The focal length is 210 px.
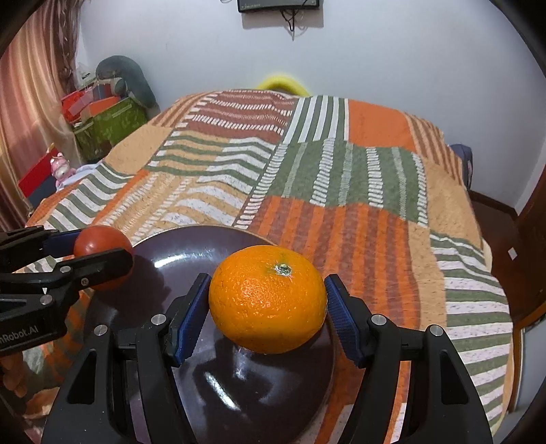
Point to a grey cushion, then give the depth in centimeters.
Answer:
[134, 75], 90.6 centimeters

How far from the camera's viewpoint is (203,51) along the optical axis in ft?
2.829

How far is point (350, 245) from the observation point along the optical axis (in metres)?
0.178

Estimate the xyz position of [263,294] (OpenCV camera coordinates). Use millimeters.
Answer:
(-1, 30, 90)

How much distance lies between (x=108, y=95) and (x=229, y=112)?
1.297 m

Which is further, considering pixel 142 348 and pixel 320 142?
pixel 320 142

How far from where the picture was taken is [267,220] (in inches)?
8.29

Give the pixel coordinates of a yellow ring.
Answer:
(283,84)

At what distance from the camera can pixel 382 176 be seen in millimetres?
220

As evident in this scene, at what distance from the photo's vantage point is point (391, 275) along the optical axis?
158 mm

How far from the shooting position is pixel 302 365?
11.4 cm

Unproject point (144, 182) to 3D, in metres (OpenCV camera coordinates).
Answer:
(-0.177, -0.064, 0.265)

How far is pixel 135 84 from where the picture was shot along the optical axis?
95.8 centimetres

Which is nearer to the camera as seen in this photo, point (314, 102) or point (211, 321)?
point (211, 321)

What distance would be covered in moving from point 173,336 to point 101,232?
9.5 centimetres

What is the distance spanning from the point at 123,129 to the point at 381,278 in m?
1.556

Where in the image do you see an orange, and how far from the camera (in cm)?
[268, 299], 8.8 cm

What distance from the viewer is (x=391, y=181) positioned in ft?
0.698

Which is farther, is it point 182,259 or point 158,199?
point 158,199

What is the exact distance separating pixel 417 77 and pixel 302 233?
116.3 cm
